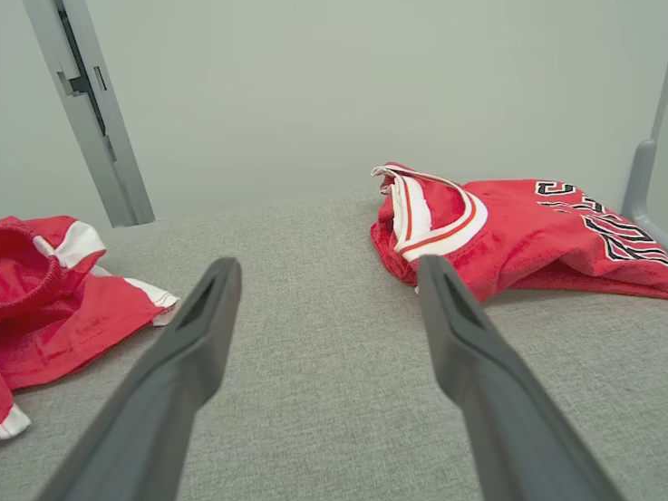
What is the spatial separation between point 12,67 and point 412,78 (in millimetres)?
610

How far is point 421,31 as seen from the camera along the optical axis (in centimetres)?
69.6

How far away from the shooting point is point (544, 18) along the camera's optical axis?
2.382 feet

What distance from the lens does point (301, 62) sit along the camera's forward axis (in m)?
0.683

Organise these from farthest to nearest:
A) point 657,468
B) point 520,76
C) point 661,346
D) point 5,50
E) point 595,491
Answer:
point 520,76
point 5,50
point 661,346
point 657,468
point 595,491

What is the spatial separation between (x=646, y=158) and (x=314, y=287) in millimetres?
873

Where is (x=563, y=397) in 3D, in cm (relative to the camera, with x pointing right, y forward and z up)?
(11.9, 24.0, -7.6)

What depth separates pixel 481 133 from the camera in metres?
0.808

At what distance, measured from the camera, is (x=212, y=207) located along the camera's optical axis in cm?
77.1

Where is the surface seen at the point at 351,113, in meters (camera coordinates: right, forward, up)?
(0.028, 0.740, 0.229)

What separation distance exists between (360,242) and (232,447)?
0.202 m

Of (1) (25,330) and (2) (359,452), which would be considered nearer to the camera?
(2) (359,452)

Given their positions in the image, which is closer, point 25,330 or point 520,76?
point 25,330

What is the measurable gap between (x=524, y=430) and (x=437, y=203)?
30.6 centimetres

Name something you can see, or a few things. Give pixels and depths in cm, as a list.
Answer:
- jersey (521, 236): 29.5 cm

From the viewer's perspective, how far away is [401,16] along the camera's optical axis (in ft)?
2.231

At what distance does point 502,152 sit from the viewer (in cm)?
83.6

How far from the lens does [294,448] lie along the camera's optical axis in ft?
0.731
